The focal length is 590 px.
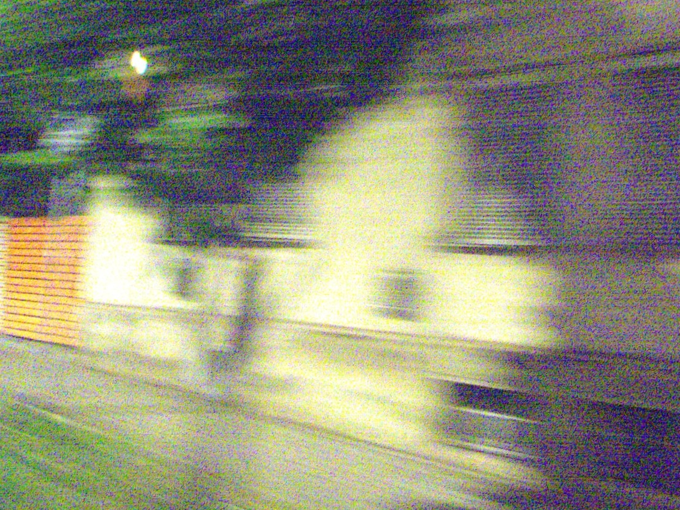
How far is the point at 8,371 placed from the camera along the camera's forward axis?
23.9 feet

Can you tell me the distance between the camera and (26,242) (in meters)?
10.1

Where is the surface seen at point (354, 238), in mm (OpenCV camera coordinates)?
(141, -163, 6169)

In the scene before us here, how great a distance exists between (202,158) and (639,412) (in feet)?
13.1

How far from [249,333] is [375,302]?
1.58 meters

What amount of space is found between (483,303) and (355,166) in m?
1.93

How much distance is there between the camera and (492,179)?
5.67 meters

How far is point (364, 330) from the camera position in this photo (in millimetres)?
5951

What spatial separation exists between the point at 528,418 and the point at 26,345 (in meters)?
7.43

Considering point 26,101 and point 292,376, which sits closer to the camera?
point 26,101

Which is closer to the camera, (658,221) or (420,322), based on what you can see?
(658,221)

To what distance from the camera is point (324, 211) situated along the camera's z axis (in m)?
6.39

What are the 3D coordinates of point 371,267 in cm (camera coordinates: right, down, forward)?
(32, 12, 603)

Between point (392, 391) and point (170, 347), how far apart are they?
10.1 ft

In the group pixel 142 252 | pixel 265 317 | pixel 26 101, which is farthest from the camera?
pixel 142 252

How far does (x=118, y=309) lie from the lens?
7835 millimetres

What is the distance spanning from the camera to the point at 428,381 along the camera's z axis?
5468 mm

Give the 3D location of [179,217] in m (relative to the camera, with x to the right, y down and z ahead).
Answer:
(-0.85, -0.19, 3.17)

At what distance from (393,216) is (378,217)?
16 cm

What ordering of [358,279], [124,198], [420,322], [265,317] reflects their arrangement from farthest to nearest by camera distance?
[265,317]
[358,279]
[420,322]
[124,198]

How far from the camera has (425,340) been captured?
5.55m

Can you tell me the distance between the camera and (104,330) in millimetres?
7946
